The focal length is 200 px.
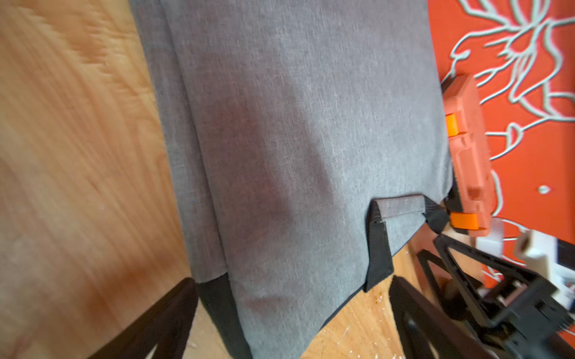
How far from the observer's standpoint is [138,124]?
0.343ft

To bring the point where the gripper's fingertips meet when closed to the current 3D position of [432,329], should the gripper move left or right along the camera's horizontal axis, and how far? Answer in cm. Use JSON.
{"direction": "right", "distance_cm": 4.8}

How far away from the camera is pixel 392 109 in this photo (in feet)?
0.612

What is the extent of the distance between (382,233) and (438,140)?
0.180 meters

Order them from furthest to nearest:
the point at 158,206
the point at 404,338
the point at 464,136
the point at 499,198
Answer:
1. the point at 499,198
2. the point at 464,136
3. the point at 158,206
4. the point at 404,338

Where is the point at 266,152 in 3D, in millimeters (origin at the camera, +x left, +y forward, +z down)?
(13, 118, -13)

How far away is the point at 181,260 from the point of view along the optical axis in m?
0.112

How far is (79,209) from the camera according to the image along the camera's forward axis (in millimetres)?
89

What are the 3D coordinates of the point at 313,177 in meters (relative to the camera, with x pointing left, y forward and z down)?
(-0.016, 0.131, 0.001)

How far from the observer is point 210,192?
11.1cm

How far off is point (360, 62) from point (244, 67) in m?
0.099

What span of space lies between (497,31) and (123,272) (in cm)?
62.2

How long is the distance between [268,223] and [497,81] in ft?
1.839

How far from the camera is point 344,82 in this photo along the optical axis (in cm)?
14.9

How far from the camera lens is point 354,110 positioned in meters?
0.154

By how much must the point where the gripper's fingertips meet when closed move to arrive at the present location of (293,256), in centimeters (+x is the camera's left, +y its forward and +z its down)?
(-0.3, 3.3, -0.2)

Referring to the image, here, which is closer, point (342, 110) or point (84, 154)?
point (84, 154)

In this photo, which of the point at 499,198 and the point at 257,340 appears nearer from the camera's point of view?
the point at 257,340

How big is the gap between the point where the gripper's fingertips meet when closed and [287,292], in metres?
0.036

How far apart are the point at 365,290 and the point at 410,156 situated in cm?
13.0

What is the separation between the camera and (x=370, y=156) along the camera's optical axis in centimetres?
16.5

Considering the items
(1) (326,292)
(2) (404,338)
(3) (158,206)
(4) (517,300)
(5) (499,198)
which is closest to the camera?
(2) (404,338)

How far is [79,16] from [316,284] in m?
0.187

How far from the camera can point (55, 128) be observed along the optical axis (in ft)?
0.285

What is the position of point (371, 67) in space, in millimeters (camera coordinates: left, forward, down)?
(-69, 169, -85)

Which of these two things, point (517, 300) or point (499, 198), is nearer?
point (517, 300)

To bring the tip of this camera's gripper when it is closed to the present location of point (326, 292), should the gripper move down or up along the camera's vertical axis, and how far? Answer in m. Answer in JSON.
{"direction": "down", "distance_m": 0.027}
